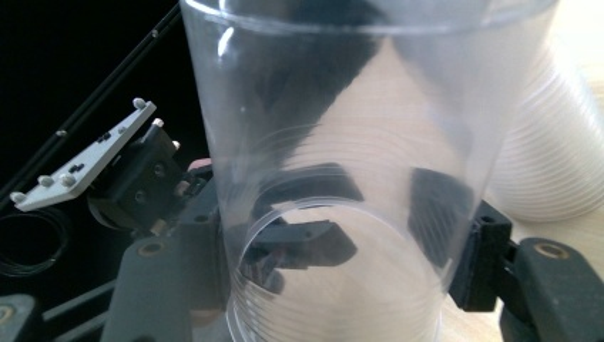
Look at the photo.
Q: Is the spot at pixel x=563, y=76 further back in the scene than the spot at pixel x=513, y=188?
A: No
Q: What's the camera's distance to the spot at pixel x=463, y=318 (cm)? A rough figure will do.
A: 19 cm
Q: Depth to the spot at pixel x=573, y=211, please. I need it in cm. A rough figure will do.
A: 18 cm
